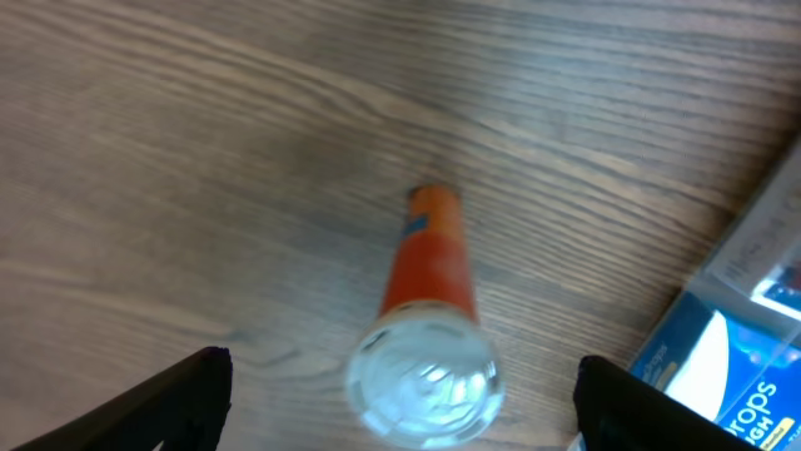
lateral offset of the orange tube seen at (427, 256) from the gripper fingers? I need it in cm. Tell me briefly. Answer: About 0.8 centimeters to the right, I think.
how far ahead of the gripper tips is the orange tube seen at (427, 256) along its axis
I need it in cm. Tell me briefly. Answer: The orange tube seen at (427, 256): 3.7 centimeters.
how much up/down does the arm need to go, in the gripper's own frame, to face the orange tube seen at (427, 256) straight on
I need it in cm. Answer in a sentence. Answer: Shift 1.0 centimeters up to line up.
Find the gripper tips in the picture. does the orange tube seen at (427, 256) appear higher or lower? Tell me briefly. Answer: In the picture, the orange tube seen at (427, 256) appears higher than the gripper tips.
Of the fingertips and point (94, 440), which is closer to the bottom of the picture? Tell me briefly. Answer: Point (94, 440) is closer to the bottom edge than the fingertips.
